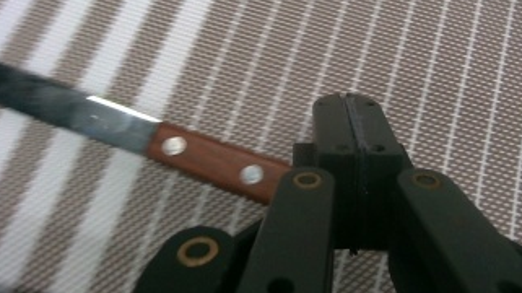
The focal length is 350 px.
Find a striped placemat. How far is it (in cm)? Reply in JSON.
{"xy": [213, 15], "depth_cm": 14.0}
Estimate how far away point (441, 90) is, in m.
0.133
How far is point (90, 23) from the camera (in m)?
0.138
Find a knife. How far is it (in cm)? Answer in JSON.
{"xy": [239, 171], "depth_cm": 11.3}
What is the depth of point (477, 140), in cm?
12.9
